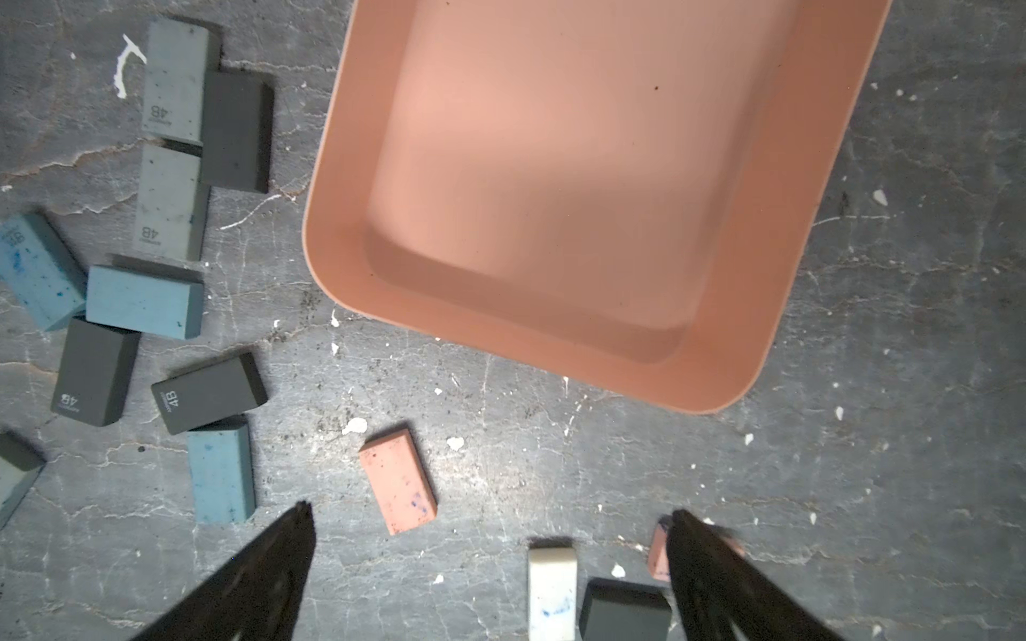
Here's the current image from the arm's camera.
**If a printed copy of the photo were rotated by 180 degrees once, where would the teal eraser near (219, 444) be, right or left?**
right

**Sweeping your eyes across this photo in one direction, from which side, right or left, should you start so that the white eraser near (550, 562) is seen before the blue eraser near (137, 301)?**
right

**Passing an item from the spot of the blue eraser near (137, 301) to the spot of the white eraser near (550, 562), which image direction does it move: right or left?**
right

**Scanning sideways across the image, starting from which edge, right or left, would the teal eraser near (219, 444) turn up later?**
right

